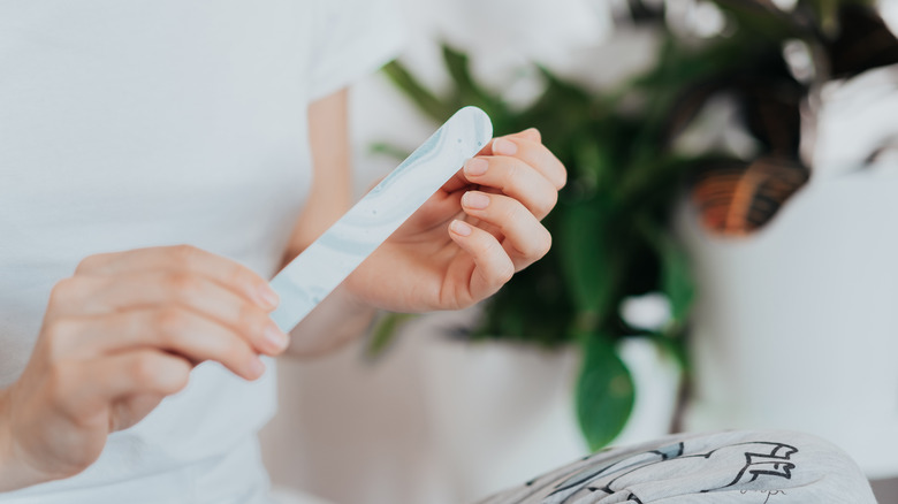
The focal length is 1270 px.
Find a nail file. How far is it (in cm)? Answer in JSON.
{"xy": [377, 215], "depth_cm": 56.2}
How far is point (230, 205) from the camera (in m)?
0.737
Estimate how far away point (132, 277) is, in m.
0.492
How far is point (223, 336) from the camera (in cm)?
48.9
